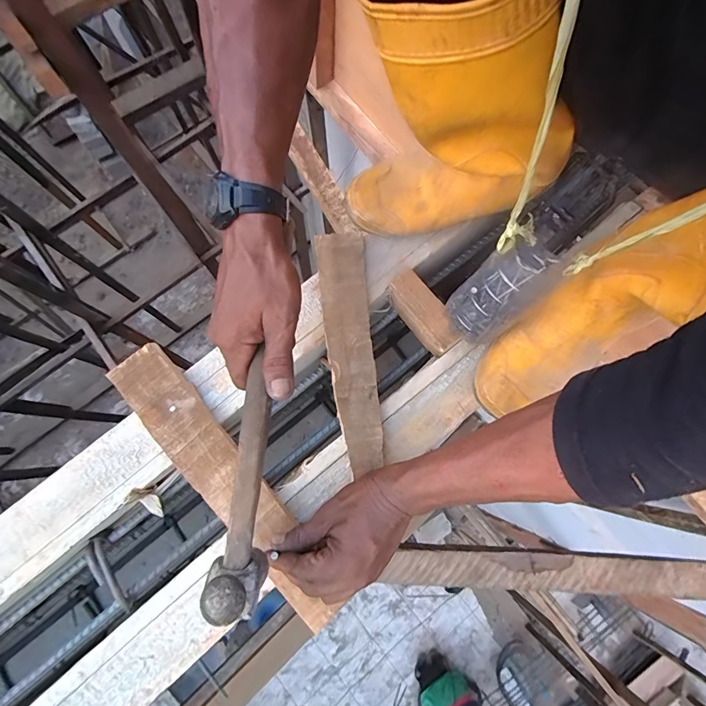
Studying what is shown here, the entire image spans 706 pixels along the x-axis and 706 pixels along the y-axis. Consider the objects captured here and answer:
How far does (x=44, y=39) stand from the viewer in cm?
100.7

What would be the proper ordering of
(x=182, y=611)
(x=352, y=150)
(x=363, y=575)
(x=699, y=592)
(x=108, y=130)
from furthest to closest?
1. (x=108, y=130)
2. (x=352, y=150)
3. (x=699, y=592)
4. (x=182, y=611)
5. (x=363, y=575)

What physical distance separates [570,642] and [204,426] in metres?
2.120

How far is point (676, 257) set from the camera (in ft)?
1.038

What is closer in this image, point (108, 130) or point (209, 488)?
point (209, 488)

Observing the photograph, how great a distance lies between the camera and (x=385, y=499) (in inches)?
13.74

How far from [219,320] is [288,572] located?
22.9 centimetres

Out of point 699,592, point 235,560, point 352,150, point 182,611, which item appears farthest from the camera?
point 352,150

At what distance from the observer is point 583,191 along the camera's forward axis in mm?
552

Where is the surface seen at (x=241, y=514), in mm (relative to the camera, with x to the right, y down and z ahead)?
(-79, 115, 279)

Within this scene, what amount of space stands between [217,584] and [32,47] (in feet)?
4.649

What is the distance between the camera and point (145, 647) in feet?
1.259

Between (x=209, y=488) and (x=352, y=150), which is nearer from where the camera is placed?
(x=209, y=488)

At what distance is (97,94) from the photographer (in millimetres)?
1206

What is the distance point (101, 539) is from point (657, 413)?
0.513 m

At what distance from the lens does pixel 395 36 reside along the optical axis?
247 mm

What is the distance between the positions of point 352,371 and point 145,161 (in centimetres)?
156.6

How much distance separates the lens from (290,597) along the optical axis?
38.2 centimetres

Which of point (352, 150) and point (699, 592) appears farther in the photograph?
point (352, 150)

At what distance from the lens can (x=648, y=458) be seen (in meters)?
0.210

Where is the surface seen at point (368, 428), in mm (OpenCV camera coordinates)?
(17, 80, 416)

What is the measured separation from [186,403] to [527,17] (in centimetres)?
41.4

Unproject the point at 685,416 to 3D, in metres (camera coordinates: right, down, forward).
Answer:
(0.165, 0.031, 0.195)
